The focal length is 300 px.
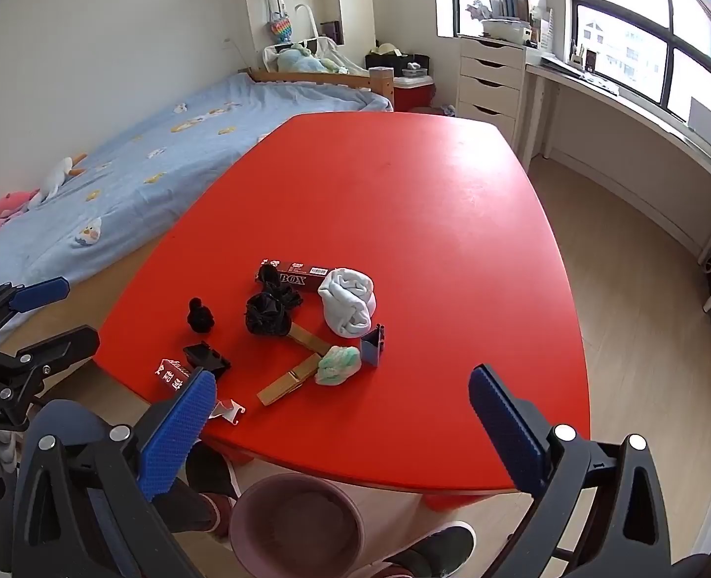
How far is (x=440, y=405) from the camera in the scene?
212 mm

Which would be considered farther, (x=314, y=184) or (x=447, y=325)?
(x=314, y=184)

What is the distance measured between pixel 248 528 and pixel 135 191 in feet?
2.54

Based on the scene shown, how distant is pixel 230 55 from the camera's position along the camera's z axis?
1.30 m

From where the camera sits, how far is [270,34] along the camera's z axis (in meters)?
1.23

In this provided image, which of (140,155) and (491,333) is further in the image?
(140,155)

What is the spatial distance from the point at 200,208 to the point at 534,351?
47.5cm

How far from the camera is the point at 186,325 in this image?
0.897 ft

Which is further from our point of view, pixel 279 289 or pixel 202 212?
pixel 202 212

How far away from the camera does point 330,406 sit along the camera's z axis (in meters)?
0.22

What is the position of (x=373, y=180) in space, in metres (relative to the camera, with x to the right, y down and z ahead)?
(0.028, -0.159, 0.427)

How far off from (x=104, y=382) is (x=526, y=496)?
1234 millimetres

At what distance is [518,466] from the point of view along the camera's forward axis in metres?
0.07

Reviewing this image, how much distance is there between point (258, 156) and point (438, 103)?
1.94 m

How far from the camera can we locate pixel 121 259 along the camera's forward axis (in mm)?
566

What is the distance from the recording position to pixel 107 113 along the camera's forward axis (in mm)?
1003

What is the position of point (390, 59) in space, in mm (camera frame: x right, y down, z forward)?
(256, -1541, 1623)

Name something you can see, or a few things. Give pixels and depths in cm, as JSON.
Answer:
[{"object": "rolled white cloth", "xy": [348, 307], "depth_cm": 23.6}]
